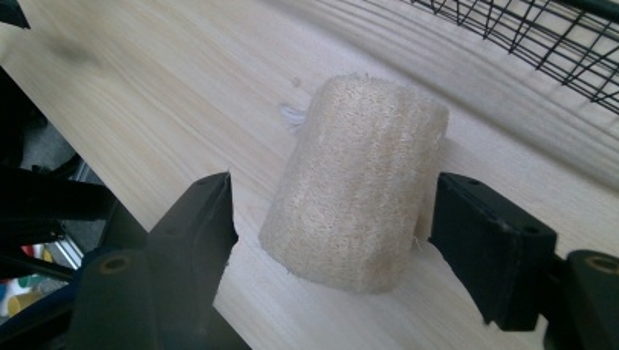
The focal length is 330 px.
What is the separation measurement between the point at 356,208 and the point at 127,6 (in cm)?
26.1

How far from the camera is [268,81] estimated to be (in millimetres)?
206

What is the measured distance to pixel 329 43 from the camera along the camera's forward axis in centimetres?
19.0

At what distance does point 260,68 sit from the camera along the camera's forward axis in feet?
0.69

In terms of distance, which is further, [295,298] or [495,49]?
[295,298]

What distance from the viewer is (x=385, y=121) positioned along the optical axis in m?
0.12

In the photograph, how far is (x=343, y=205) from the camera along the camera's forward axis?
0.12 metres

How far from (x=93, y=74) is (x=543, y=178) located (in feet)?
1.07

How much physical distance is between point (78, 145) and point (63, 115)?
0.04m

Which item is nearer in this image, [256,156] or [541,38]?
[541,38]

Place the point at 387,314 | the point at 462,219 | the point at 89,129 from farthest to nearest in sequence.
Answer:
the point at 89,129 > the point at 387,314 > the point at 462,219

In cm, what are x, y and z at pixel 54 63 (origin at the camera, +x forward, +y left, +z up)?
(30.2, 23.8, 10.4)

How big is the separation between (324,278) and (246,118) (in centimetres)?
12.5

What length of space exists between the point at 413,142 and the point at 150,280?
0.10 meters

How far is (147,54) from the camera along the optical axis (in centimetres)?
25.1

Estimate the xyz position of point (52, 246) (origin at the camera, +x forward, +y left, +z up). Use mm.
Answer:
(1313, 1037, -290)

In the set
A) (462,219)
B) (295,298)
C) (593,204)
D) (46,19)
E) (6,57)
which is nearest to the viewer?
(462,219)

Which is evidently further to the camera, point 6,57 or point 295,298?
point 6,57

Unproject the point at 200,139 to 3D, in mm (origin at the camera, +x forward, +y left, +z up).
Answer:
(227, 75, 24)

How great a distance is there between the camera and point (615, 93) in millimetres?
138

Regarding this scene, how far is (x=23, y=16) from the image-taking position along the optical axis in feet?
0.77

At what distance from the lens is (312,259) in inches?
4.85

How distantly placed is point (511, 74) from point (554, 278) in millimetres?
118
